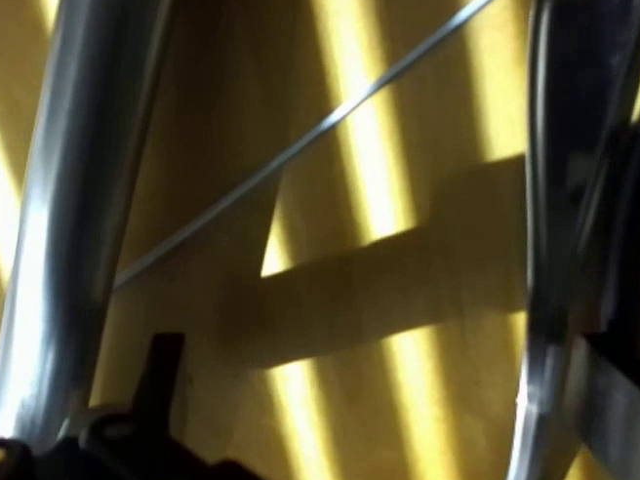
Which one is closer to the lens, pixel 360,330 or the thick silver tube at 86,156, in this image?
the thick silver tube at 86,156

What is the true 3D distance from pixel 14,58 to the thick silver tube at 86,156?
roughly 38 millimeters

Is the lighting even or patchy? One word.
Patchy

how far away is pixel 52,267 from the camera in this shot
roughly 133 millimeters

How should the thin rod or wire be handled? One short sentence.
Grip it gently and avoid bending it.

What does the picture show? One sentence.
Shiny metal bars and a thin metal rod or wire in front of a yellowish-brown surface crossed by bright streaks of light and dark shadows, with black parts at the edges.

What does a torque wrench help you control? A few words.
How tightly a bolt is turned

